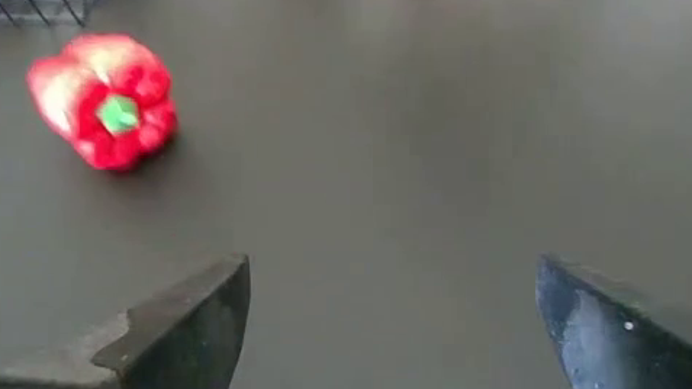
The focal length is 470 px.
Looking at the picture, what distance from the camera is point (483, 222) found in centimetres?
26.2

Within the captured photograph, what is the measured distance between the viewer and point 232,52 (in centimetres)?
35.6

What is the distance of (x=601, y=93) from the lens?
32.9 centimetres

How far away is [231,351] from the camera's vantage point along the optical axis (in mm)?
94

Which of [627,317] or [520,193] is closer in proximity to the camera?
[627,317]

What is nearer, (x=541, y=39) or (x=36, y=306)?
(x=36, y=306)

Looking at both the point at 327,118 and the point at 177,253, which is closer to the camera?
the point at 177,253

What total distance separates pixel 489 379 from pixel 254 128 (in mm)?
201

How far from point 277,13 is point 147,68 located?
163mm

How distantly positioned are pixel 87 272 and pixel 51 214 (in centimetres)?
5.0

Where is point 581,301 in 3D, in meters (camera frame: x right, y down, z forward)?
(0.044, 0.020, 0.087)

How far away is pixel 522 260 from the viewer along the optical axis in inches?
9.74

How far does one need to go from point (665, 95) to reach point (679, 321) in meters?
0.326

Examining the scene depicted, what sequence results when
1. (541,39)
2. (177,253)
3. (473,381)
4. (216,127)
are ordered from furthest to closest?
(541,39) > (216,127) > (177,253) > (473,381)

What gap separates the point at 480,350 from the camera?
21.8 centimetres

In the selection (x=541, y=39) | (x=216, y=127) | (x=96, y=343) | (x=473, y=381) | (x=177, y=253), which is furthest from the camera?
(x=541, y=39)

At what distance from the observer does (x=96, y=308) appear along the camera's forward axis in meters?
0.229

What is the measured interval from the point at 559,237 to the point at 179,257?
0.674 ft

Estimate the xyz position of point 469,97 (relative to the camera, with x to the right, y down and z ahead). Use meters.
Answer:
(0.086, -0.067, 0.326)

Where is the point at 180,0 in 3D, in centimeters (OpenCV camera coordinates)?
(-14.1, -16.5, 39.9)

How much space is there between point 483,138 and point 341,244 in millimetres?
121

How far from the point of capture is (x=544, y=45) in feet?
1.189

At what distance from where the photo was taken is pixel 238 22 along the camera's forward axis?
380 mm
